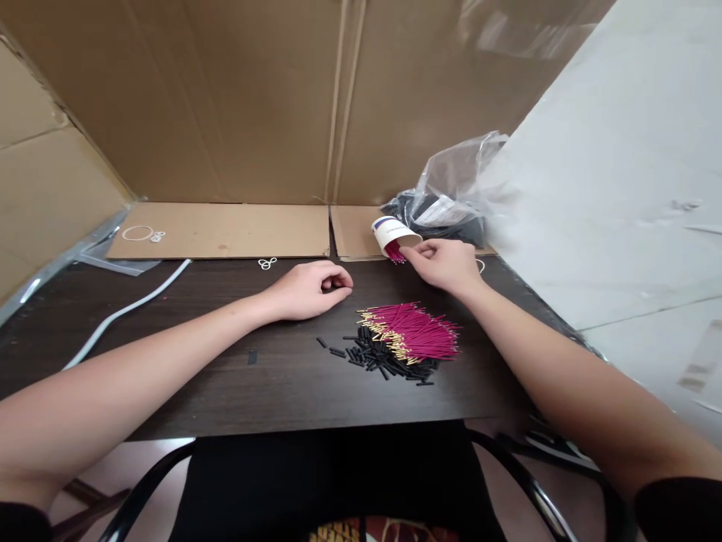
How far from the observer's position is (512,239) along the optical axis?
0.49 metres

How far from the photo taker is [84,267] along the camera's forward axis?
33.2 cm

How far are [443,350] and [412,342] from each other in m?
0.04

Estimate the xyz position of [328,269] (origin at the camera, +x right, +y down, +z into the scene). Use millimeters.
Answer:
(-47, -2, 336)

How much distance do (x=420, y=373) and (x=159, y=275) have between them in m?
0.42

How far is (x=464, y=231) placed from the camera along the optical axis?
18.79 inches

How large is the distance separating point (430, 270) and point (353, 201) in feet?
0.96

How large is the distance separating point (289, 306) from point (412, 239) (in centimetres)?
31.1

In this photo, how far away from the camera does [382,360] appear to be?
1.005 ft

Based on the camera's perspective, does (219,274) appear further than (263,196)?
No

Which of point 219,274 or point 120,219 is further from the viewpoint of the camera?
point 120,219

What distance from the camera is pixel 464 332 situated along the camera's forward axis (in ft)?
1.20

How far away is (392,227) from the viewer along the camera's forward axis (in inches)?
17.00

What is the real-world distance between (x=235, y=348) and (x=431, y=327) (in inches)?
10.50

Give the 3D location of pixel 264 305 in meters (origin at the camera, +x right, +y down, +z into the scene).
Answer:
(-0.115, 0.053, 0.274)

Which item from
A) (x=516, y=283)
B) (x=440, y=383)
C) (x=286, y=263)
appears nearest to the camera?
(x=440, y=383)

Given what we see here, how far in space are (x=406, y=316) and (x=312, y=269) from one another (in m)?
0.17

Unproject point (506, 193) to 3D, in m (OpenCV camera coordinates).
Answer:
(0.263, -0.184, 0.466)

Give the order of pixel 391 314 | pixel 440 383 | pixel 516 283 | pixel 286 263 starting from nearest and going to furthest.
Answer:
pixel 440 383, pixel 391 314, pixel 286 263, pixel 516 283

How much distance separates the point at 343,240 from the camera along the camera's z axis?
471mm

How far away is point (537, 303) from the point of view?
1.486 feet

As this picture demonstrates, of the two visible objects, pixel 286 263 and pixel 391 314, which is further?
pixel 286 263

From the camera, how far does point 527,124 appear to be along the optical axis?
1.377 ft
